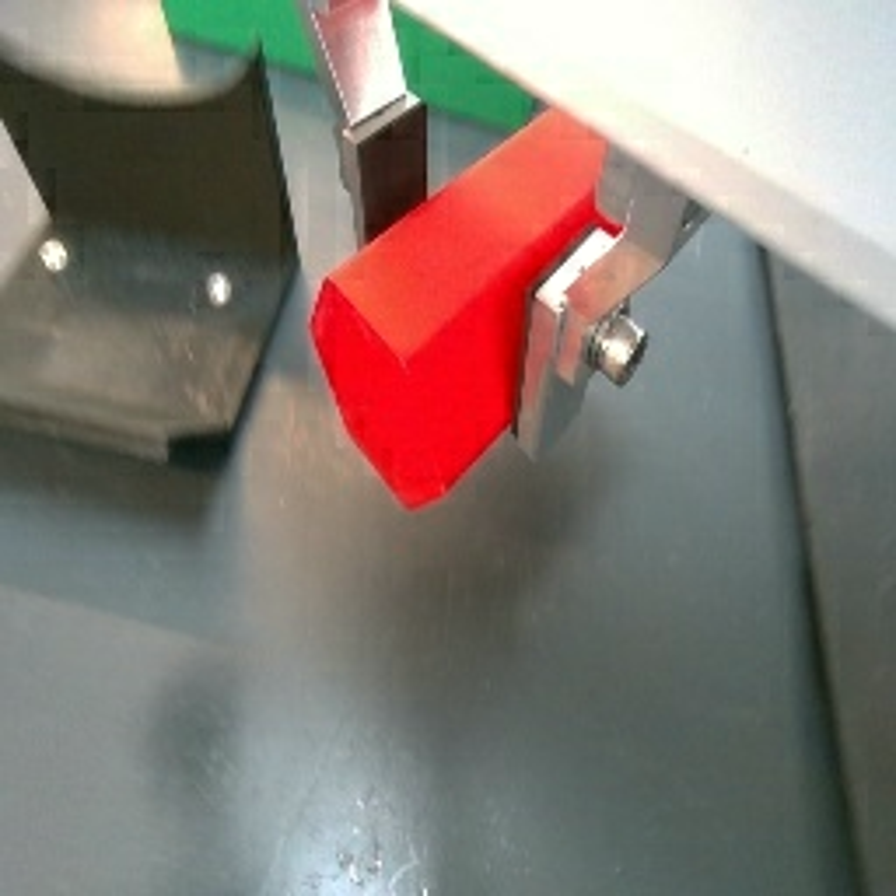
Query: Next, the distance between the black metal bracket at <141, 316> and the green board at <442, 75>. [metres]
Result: 0.178 meters
